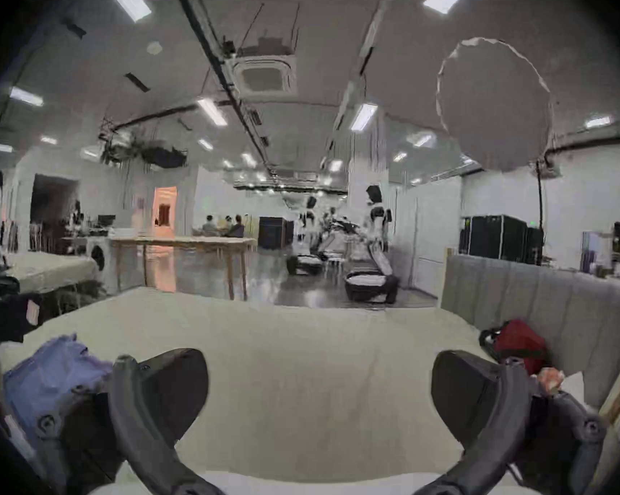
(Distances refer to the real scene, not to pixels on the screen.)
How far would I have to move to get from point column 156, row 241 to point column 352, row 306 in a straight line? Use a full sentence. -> The real-world distance between point column 156, row 241 and point column 352, row 306 is approximately 232.7 centimetres.
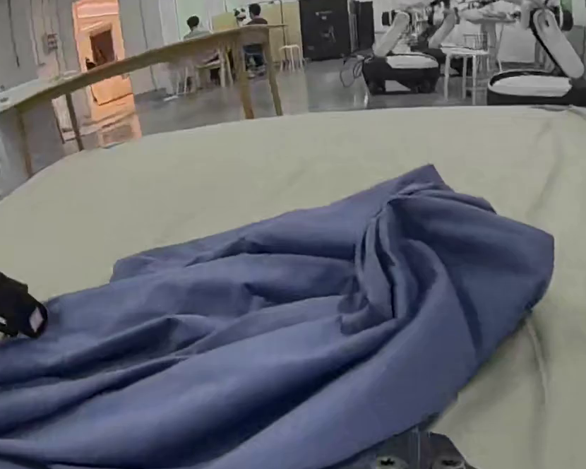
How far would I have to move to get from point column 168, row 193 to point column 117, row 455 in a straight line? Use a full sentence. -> The real-world distance between point column 168, row 193 and point column 117, row 455 is approximately 49.5 centimetres.
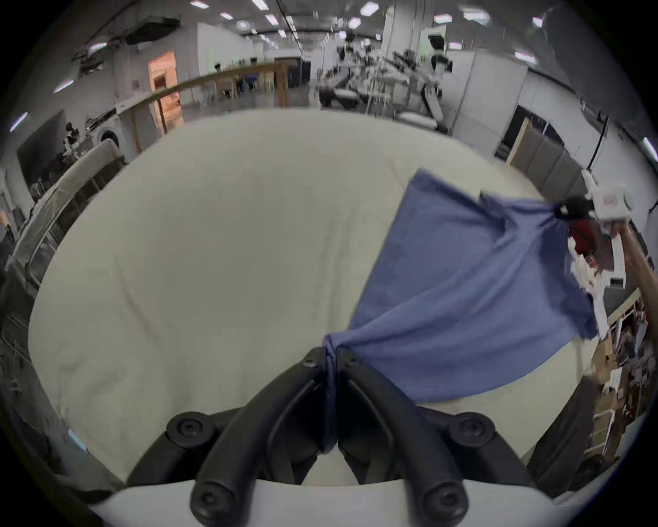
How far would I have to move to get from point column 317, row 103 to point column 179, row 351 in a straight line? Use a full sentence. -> The real-world distance between point column 317, row 103 and point column 179, row 351 is approximately 406.1 centimetres.
